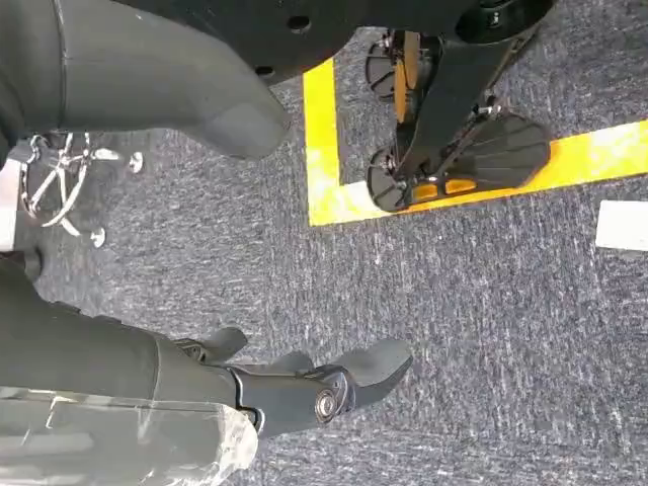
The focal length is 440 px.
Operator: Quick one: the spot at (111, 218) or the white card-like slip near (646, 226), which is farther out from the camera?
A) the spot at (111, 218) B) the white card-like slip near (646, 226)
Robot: A) the spot at (111, 218)
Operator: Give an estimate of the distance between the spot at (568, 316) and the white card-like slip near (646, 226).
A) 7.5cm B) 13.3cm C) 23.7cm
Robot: B) 13.3cm
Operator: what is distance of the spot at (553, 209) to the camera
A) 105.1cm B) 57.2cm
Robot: B) 57.2cm
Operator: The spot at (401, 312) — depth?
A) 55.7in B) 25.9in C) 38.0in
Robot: B) 25.9in
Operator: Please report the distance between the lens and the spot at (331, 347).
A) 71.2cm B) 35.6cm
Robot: A) 71.2cm
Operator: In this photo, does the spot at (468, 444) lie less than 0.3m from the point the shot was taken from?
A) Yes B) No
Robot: B) No
